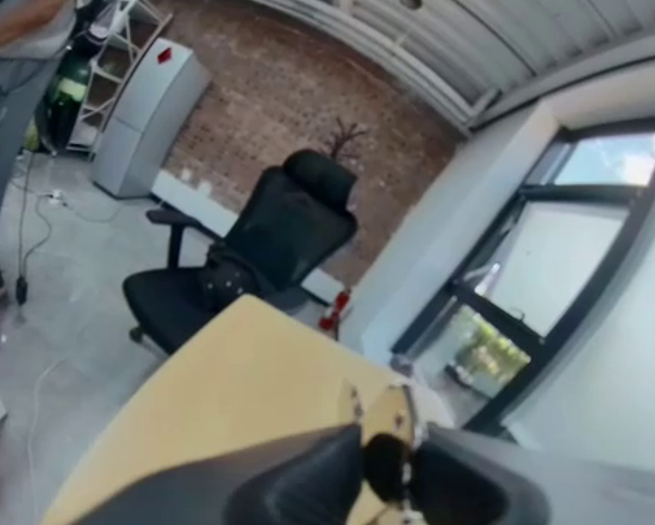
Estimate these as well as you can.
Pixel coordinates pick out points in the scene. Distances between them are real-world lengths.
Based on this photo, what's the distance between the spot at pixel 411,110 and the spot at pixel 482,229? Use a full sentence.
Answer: The 3D distance between the spot at pixel 411,110 and the spot at pixel 482,229 comes to 1.72 m.
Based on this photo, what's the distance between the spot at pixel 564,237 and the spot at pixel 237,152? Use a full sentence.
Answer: The 3D distance between the spot at pixel 564,237 and the spot at pixel 237,152 comes to 2.93 m.
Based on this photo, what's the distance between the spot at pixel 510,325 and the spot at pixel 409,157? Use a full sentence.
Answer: The 3D distance between the spot at pixel 510,325 and the spot at pixel 409,157 comes to 2.15 m.
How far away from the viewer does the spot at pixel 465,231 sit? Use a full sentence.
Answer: Seen from the camera, the spot at pixel 465,231 lies at a depth of 1.40 m.
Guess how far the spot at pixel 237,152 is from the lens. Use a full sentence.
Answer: The camera is separated from the spot at pixel 237,152 by 2.51 m.
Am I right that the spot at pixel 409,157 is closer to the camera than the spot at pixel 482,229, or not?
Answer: no
